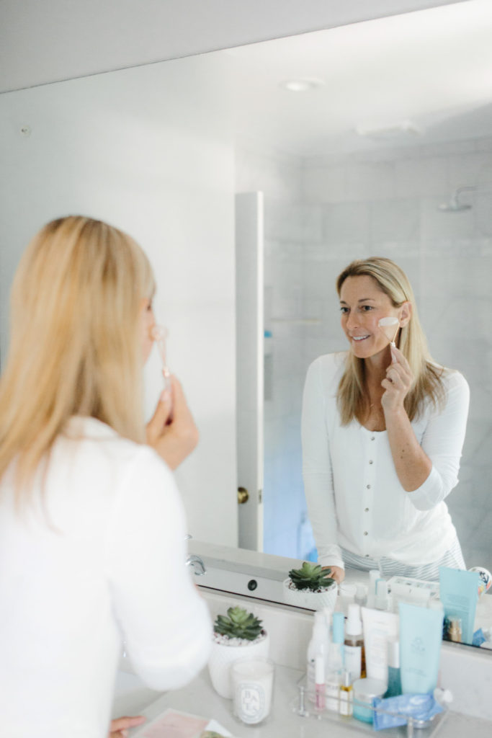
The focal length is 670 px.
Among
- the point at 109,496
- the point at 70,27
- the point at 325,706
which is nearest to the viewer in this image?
the point at 109,496

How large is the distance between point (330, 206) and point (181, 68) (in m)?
0.49

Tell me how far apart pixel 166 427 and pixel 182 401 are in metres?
0.05

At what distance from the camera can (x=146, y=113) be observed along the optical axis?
1520 millimetres

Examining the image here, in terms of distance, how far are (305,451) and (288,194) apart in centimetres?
51

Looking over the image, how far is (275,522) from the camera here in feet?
4.61

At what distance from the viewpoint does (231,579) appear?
1466mm

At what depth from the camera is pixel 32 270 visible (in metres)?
0.87

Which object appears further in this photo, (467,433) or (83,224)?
(467,433)

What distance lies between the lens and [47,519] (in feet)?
2.44

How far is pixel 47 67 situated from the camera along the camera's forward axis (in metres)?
1.62

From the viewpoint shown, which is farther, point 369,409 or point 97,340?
point 369,409

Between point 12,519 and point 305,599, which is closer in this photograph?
point 12,519

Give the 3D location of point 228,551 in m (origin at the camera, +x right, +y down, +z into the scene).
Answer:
(-0.04, 0.40, 1.49)

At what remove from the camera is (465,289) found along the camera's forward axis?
45.8 inches

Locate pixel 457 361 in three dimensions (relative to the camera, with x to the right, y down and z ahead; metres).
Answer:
(0.37, -0.01, 1.18)

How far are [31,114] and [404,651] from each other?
1448mm

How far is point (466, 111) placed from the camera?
116 cm

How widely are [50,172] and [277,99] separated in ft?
2.02

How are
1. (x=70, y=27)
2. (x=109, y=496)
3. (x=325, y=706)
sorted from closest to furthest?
(x=109, y=496) → (x=325, y=706) → (x=70, y=27)

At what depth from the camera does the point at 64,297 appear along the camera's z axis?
831 mm

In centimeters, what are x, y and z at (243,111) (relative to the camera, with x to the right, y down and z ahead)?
(-1, -53, 139)

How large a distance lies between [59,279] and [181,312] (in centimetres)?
66
